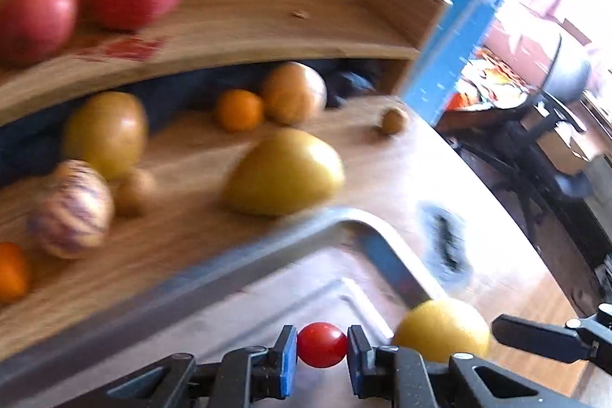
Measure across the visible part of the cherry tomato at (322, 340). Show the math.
Actual size ≈ 2.0 cm
Opposite edges: (322, 322), (322, 368)
Size in pixels = 368 - 322 = 46 px
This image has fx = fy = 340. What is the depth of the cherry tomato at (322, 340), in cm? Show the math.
Distance from the camera = focal length * actual size / size in pixels = 340 * 2.0 / 46 = 14.8 cm
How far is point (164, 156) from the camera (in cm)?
21.9
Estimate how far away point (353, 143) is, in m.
0.29
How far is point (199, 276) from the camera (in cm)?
17.0
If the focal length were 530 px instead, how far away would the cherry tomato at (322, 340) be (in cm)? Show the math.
Distance from the camera = focal length * actual size / size in pixels = 530 * 2.0 / 46 = 23.0 cm
